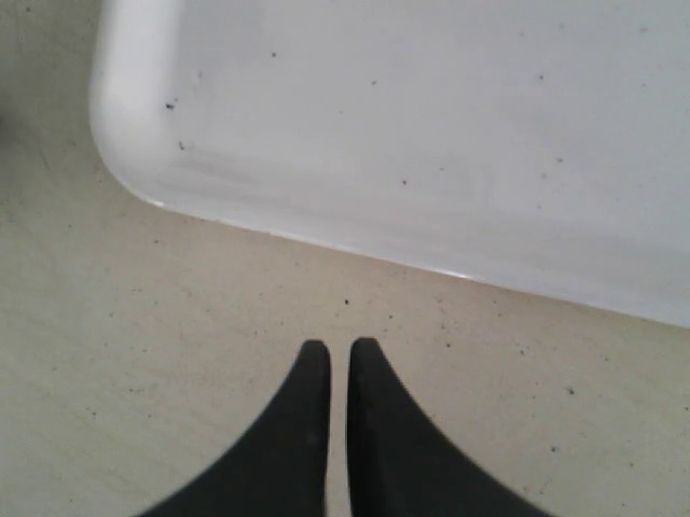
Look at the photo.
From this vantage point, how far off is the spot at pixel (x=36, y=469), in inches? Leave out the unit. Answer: 7.1
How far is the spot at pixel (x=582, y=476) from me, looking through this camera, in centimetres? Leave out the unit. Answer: 15.1
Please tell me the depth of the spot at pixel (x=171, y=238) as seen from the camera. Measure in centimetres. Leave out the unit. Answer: 17.0
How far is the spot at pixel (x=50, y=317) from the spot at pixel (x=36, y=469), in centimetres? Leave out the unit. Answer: 5.2
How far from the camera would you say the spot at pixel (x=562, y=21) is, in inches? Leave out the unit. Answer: 5.8
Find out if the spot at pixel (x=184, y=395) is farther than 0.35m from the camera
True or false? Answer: False.
